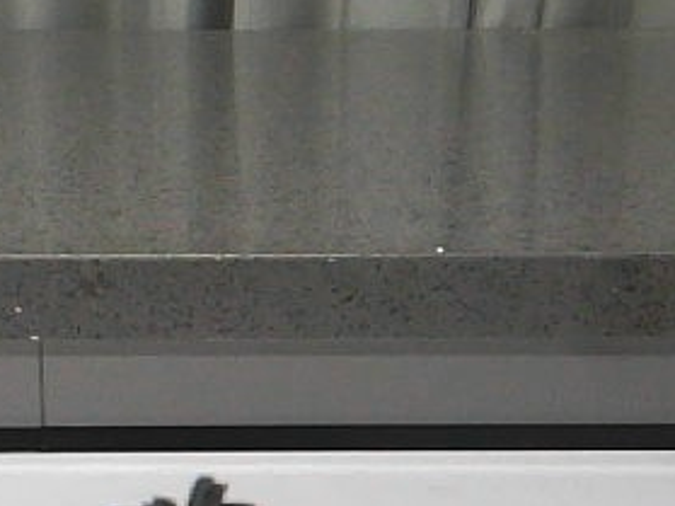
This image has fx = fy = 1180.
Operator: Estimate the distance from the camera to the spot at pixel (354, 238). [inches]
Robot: 21.0 in
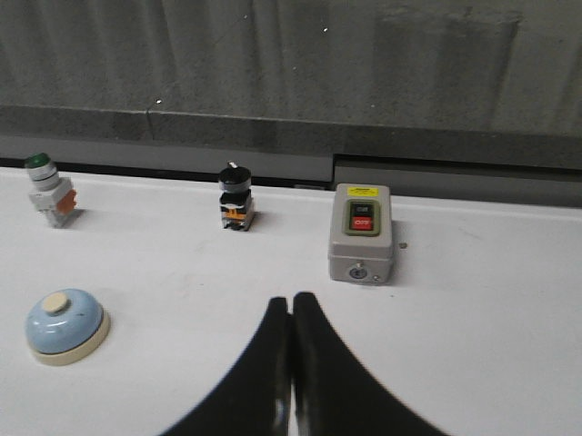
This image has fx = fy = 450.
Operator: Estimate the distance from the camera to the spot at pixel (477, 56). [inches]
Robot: 25.8 in
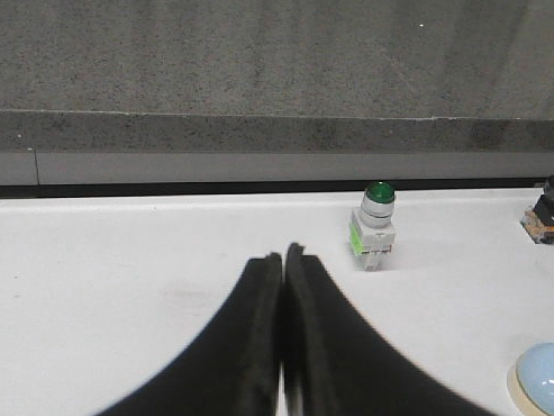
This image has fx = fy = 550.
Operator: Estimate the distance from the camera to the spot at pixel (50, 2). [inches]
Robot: 24.9 in
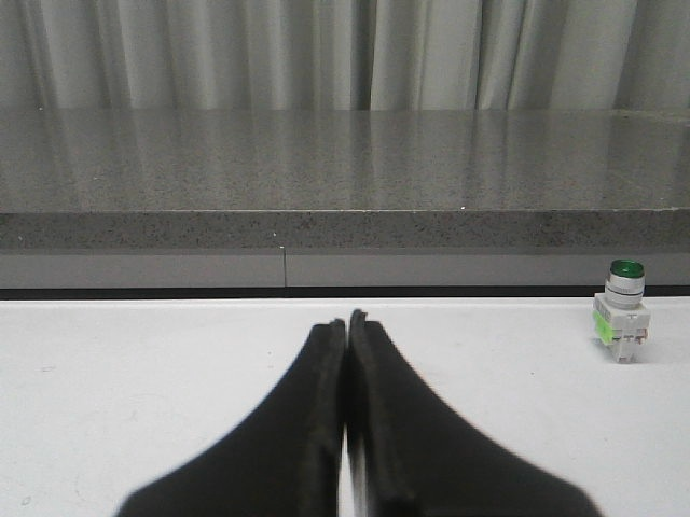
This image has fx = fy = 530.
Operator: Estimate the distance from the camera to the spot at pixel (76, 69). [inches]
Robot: 41.7 in
